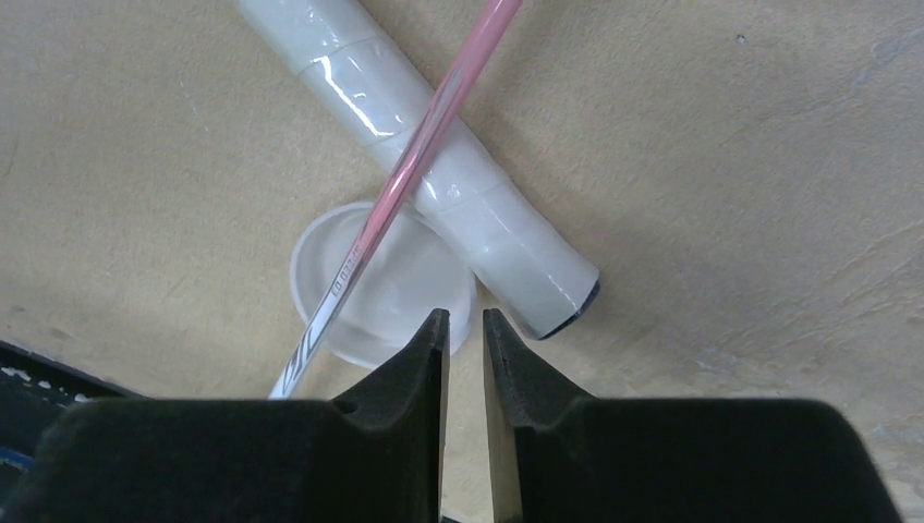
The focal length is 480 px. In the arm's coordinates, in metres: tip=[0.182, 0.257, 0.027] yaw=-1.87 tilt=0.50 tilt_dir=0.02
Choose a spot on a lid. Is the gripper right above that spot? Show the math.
Lid: pixel (426, 274)
Spot straight below the gripper: (476, 287)
Offset right in the picture ≈ -0.018 m
Offset up in the picture ≈ 0.005 m
Picture right, in the arm's axes = (cos(yaw), sin(yaw)) = (cos(-1.87), sin(-1.87)) = (-0.295, -0.956)
Picture up, in the arm's axes = (-sin(yaw), cos(yaw)) = (0.956, -0.295)
Move = offset right * picture right + offset up * picture up = -0.018 * (-0.295, -0.956) + 0.005 * (0.956, -0.295) = (0.010, 0.016) m
New position = tip + move = (0.182, 0.257) + (0.010, 0.016) = (0.192, 0.273) m
Distance to move = sqrt(0.010^2 + 0.016^2) = 0.019 m
Lined up (within 0.02 m)? 0.019 < 0.02, so yes
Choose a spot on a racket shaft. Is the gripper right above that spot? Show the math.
Racket shaft: pixel (414, 163)
Spot straight below the gripper: (476, 287)
Offset right in the picture ≈ -0.012 m
Offset up in the picture ≈ 0.050 m
Picture right, in the arm's axes = (cos(yaw), sin(yaw)) = (cos(-1.87), sin(-1.87)) = (-0.295, -0.956)
Picture up, in the arm's axes = (-sin(yaw), cos(yaw)) = (0.956, -0.295)
Move = offset right * picture right + offset up * picture up = -0.012 * (-0.295, -0.956) + 0.050 * (0.956, -0.295) = (0.051, -0.003) m
New position = tip + move = (0.182, 0.257) + (0.051, -0.003) = (0.233, 0.254) m
Distance to move = sqrt(0.051^2 + (-0.003)^2) = 0.051 m
Lined up (within 0.02 m)? 0.051 >= 0.02, so no
